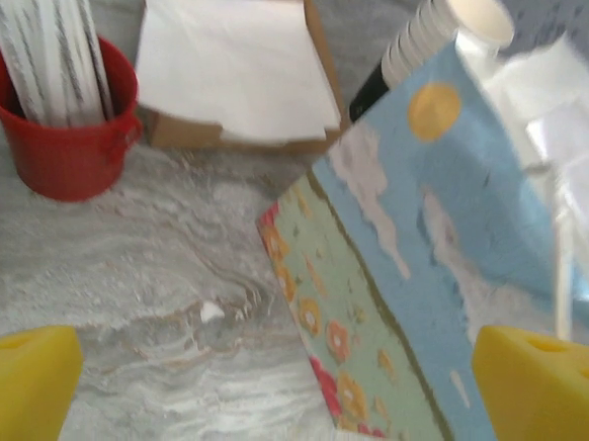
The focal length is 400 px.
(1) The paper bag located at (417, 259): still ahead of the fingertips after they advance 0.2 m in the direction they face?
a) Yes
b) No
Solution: b) No
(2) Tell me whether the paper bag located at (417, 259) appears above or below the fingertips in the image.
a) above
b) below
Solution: a) above
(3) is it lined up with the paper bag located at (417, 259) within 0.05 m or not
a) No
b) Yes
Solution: a) No
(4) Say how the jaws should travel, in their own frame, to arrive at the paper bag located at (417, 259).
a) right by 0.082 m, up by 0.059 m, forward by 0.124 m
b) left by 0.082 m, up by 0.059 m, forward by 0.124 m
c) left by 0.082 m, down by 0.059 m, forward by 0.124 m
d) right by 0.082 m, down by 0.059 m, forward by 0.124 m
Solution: d) right by 0.082 m, down by 0.059 m, forward by 0.124 m
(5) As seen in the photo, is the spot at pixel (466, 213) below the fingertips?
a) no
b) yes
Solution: a) no
